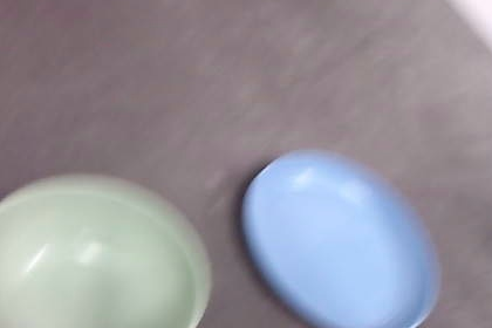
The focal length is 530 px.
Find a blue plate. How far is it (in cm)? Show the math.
Location: (339, 244)
Edge pixels: (263, 169), (418, 324)
Span in pixels = sqrt((418 - 263)**2 + (324 - 169)**2) = 219 px
Actual span ~ 20.0 cm
Distance from the camera = focal length * actual span / span in pixels = 530 * 20.0 / 219 = 48.4 cm
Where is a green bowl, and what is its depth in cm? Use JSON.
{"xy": [79, 255], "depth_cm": 37.6}
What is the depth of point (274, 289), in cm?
44.7
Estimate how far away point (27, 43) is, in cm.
47.1
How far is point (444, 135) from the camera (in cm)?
75.6
